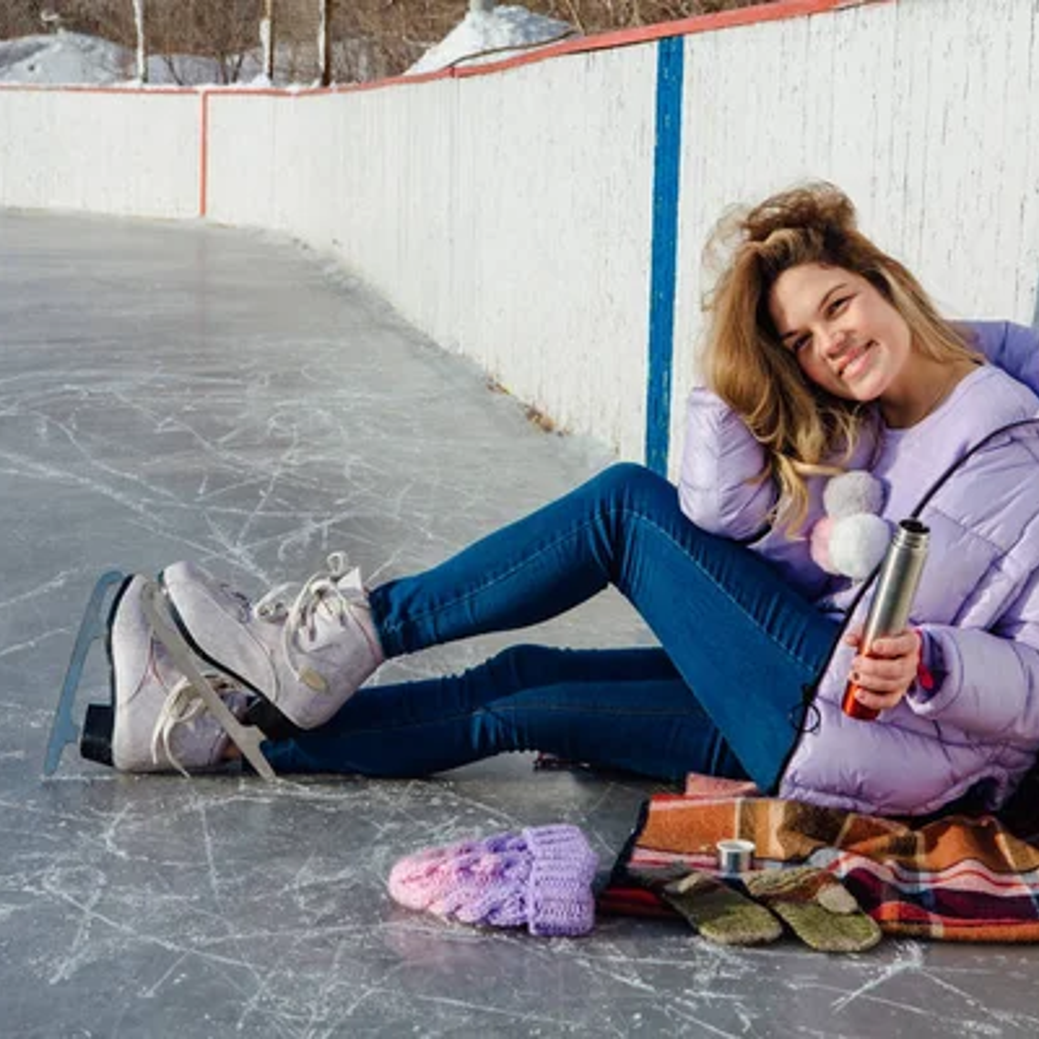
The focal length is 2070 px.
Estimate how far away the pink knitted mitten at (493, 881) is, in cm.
270.9
